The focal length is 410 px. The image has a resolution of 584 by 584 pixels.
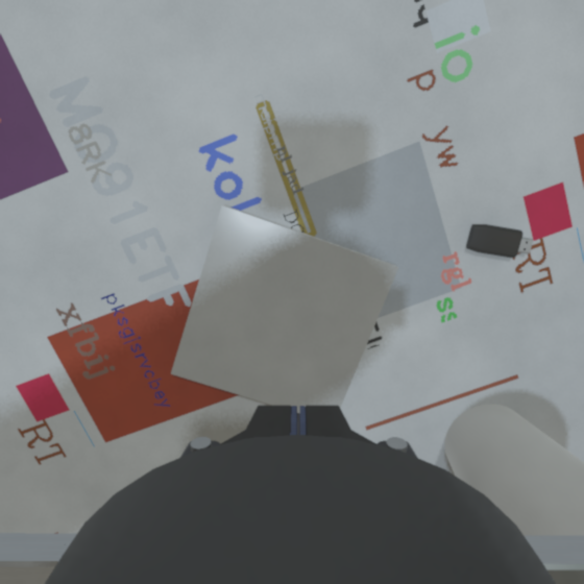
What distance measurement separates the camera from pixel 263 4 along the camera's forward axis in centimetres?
19.0

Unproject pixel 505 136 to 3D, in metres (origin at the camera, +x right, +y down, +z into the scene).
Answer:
(0.107, -0.078, 0.206)

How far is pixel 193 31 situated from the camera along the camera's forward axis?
0.192m

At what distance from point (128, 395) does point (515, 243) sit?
227 millimetres

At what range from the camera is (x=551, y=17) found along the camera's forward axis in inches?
7.62

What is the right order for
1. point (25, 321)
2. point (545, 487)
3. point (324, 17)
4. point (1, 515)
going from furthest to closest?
point (1, 515)
point (25, 321)
point (324, 17)
point (545, 487)

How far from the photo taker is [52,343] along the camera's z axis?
0.227 metres

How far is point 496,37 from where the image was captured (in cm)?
19.5

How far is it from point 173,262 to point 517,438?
195mm

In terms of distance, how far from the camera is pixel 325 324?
0.220 metres

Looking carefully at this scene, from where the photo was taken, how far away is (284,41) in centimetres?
19.4

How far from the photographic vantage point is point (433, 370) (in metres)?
0.236

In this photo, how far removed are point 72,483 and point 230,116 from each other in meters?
0.231

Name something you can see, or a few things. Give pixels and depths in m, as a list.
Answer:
- tile [281, 313]: 0.218 m
- plug [497, 241]: 0.213 m
- cup [518, 469]: 0.183 m

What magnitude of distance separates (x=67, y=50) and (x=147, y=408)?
187 millimetres

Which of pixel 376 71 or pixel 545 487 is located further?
pixel 376 71

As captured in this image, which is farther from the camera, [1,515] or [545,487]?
[1,515]

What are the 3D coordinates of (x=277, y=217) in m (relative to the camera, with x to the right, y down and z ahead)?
(-0.007, -0.039, 0.213)
